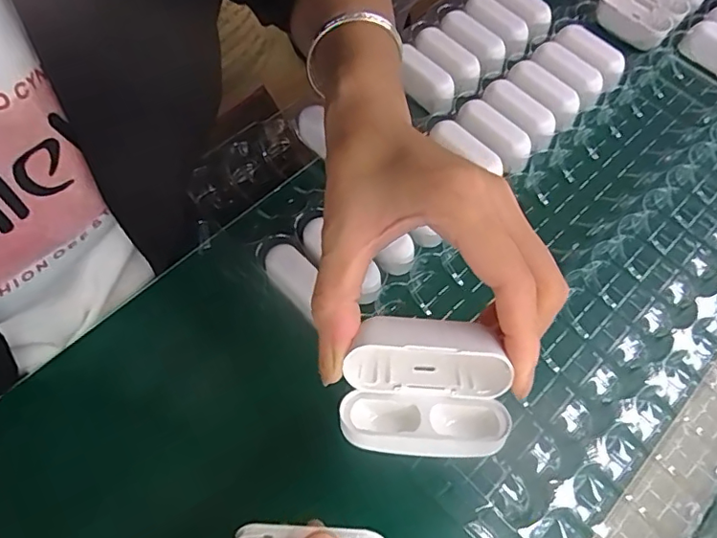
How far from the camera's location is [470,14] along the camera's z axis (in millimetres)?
439

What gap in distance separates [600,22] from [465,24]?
12.9 cm

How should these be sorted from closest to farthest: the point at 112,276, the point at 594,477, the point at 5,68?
the point at 5,68
the point at 594,477
the point at 112,276

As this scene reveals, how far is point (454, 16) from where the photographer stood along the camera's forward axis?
1.435ft

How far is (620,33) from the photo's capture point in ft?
1.492

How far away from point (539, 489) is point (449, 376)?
5.20 inches

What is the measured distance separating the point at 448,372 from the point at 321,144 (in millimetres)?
224

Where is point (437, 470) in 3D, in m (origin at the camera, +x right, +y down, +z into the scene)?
(0.046, 0.116, 0.305)

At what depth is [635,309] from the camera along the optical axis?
350 mm

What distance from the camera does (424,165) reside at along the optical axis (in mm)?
217

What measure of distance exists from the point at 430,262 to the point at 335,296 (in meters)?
0.160

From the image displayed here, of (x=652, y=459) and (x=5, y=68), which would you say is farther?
(x=652, y=459)

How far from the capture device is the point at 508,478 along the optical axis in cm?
30.6

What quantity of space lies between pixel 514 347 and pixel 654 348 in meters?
0.192

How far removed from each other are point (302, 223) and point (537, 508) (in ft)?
0.732

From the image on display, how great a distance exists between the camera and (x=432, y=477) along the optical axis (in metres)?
0.306

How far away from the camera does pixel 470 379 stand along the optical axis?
219 mm

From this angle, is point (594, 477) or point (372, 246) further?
point (594, 477)

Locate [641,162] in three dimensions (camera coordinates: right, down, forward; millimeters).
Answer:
(220, -83, 404)

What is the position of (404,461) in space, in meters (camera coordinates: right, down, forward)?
(0.027, 0.112, 0.310)

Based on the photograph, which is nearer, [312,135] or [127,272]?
[127,272]

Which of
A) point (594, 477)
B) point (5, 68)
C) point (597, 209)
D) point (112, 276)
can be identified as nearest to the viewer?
point (5, 68)

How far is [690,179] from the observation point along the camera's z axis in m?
0.393
